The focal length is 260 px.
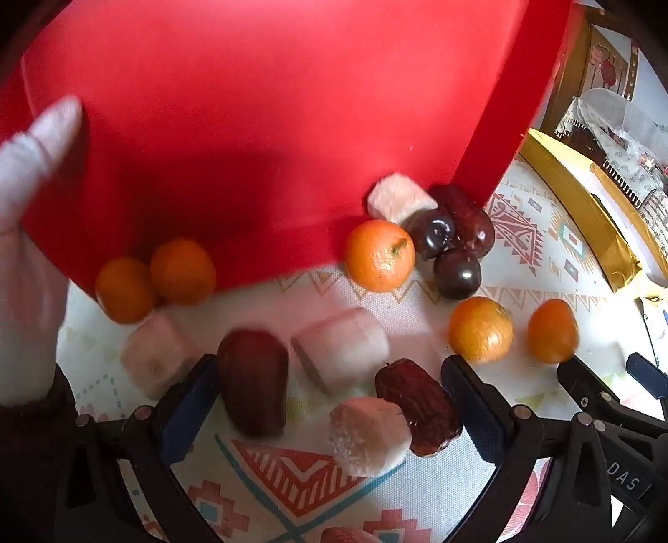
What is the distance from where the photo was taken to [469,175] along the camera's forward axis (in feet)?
0.52

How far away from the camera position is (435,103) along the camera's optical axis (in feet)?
0.39

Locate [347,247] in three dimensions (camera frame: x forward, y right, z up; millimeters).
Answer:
(130, 7, 18)

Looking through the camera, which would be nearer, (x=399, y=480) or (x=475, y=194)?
(x=399, y=480)

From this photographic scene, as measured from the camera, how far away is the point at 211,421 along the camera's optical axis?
9.7 cm

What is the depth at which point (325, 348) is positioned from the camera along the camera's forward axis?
93mm

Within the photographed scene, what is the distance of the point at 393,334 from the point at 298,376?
1.99 inches

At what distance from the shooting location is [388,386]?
9.1cm

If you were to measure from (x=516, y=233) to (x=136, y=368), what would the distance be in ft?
0.87

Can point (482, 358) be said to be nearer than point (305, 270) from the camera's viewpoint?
Yes

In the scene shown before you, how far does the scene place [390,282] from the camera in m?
0.13

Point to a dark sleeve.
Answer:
[34,443]

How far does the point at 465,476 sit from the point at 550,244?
0.665 feet

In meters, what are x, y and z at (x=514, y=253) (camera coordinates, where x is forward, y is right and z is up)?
(0.159, 0.137, 0.021)

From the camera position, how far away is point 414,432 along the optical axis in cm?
7.6

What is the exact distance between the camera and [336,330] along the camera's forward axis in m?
0.10
